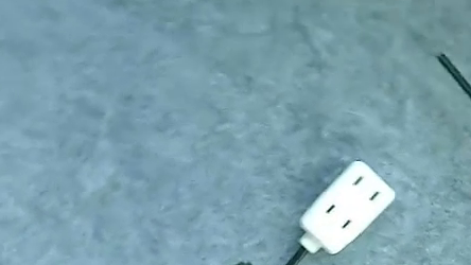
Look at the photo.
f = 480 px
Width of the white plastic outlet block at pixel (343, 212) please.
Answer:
~3.0 centimeters.
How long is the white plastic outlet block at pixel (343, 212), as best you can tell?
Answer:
~5.7 centimeters.
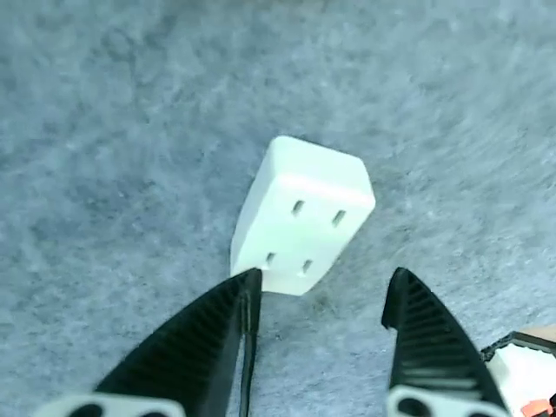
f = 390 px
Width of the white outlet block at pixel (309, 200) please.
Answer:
~3.3 centimeters.
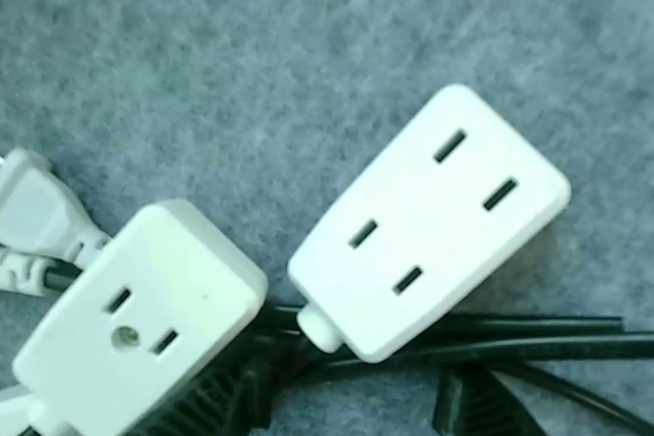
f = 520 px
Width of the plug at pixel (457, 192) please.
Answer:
~3.5 centimeters.
